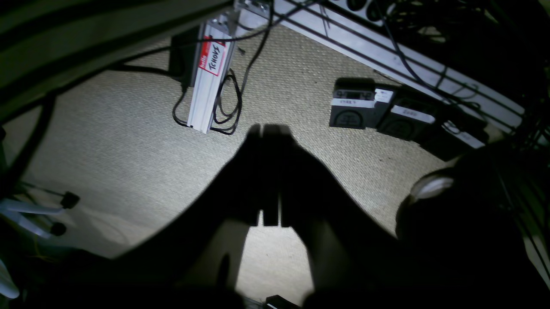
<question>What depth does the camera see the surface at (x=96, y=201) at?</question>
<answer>Roughly 111.0 centimeters</answer>
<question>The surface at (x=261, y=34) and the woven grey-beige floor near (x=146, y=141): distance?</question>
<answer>Roughly 56.8 centimeters</answer>
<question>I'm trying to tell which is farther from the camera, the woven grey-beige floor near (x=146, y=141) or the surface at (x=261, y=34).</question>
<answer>The woven grey-beige floor near (x=146, y=141)</answer>
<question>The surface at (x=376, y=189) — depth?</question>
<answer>Roughly 76.3 centimeters</answer>
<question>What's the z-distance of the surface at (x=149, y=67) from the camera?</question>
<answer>Roughly 66.2 centimeters</answer>
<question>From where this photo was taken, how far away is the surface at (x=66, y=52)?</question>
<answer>Roughly 15.8 centimeters</answer>
